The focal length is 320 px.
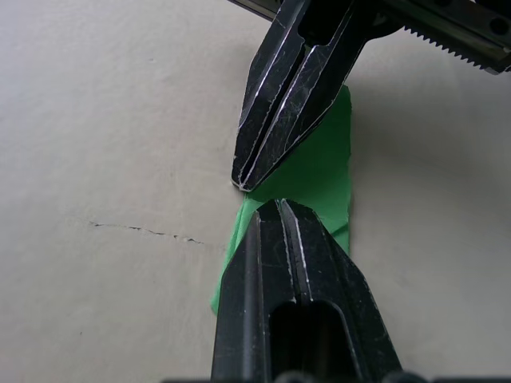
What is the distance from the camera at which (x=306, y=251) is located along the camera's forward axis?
6.5cm

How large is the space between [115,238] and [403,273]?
0.094 metres

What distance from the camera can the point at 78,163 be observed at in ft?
0.340

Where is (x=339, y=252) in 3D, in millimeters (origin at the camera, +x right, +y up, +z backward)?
(18, -14, -70)

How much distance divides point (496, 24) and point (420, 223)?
70 millimetres

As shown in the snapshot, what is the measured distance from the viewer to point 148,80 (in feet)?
0.420

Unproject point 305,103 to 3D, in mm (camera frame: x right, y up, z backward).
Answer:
(15, 27, -96)

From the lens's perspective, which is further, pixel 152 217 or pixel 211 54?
pixel 211 54

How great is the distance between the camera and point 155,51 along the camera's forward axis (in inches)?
5.39

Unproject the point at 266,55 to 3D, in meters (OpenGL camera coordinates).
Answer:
(0.003, 0.045, -0.103)

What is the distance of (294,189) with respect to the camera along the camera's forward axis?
112 mm

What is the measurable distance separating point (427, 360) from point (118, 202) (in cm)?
10.7

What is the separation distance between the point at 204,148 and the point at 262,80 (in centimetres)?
3.3

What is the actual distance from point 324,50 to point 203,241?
0.071 meters

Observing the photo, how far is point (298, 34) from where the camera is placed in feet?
0.323

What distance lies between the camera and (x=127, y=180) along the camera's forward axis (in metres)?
0.104

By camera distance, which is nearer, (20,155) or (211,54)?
(20,155)

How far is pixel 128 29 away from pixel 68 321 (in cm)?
12.3

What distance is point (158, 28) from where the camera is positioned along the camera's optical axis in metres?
0.145

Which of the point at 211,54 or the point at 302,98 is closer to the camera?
the point at 302,98

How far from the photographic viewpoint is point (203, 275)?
9.4cm
